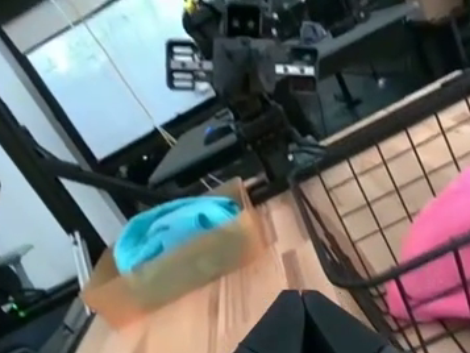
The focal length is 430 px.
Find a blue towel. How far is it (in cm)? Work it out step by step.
Pixel: (165, 227)
Opposite edges: (115, 252), (223, 198)
Size in the image = sqrt((223 - 115)^2 + (252 - 198)^2) = 121 px
Real size ≈ 17.6 cm
Distance = focal length * real size / size in the image = 430 * 17.6 / 121 = 62.5 cm
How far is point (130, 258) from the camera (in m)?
0.589
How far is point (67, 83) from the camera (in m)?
3.346
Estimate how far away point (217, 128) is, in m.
1.180
